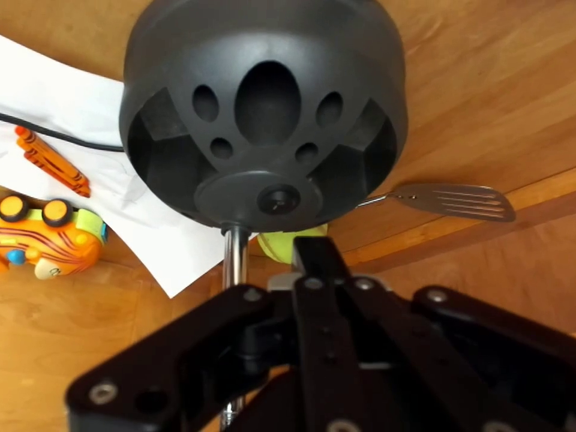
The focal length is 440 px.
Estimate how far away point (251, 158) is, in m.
0.21
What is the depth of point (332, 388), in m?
0.08
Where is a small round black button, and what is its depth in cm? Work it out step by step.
Location: (278, 199)
Edge pixels: (258, 205), (299, 195)
Span in pixels = sqrt((299 - 258)**2 + (205 - 195)**2) = 42 px
Actual span ~ 2.2 cm
Distance from the camera = focal length * actual span / span in pixels = 440 * 2.2 / 42 = 23.0 cm
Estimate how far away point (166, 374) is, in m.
0.09
